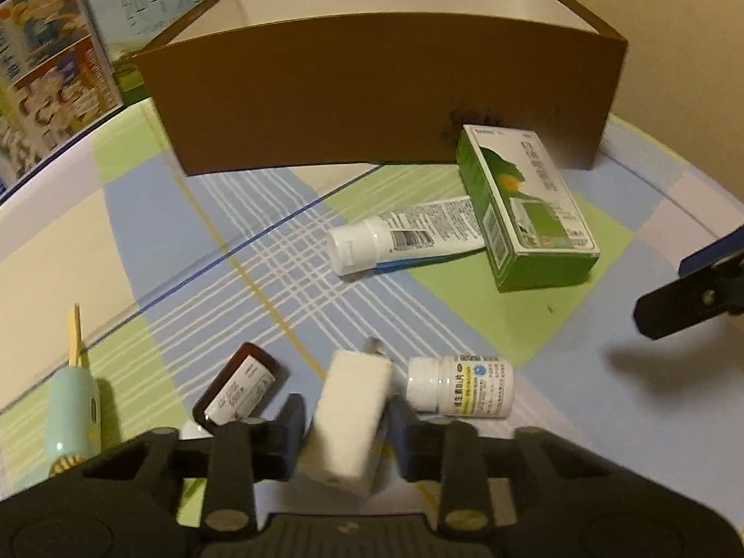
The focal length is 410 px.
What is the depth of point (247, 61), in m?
0.23
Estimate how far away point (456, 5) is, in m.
0.36
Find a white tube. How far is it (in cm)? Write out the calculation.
Location: (414, 234)
Endpoints: (398, 210), (409, 265)
Span in the image = √((409 − 398)² + (265 − 210)²) = 56 px
Physical span ≈ 3.3 cm
Distance = focal length × physical span / span in the image = 410 × 3.3 / 56 = 24.2 cm
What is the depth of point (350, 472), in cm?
13.2
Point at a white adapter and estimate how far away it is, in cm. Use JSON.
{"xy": [345, 439], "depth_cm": 13.8}
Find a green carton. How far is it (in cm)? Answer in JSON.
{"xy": [537, 234], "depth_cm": 19.6}
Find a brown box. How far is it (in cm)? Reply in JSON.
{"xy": [359, 61], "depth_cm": 22.6}
